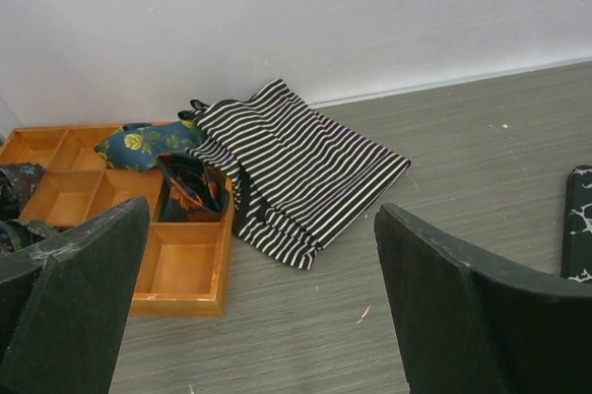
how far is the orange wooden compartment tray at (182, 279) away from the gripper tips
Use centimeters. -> 33.9
